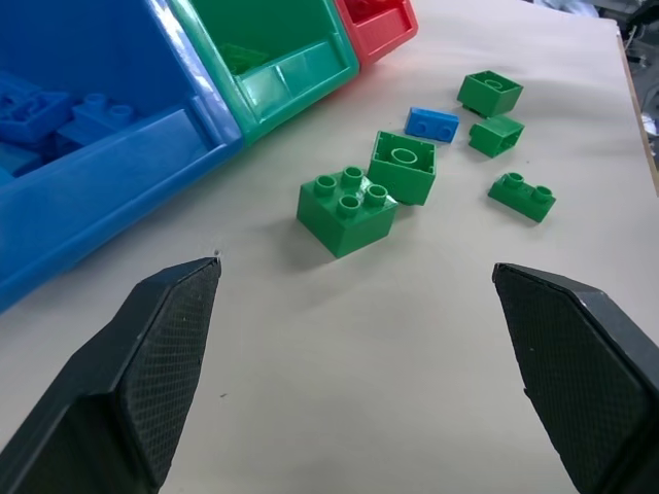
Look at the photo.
> How much is the width of the small green brick at (531, 201)? (in inches) Tell me briefly.
0.6 inches, roughly.
> is the block at (348, 211) over 0.65 inches wide
Yes or no?
Yes.
> How far is the block at (348, 211) located from the small green brick at (531, 201)? (in inches) Tell me briefly.
4.5 inches or so.
> The small green brick at (531, 201) — how long is it? (in inches) Tell me briefly.
That's around 1.2 inches.
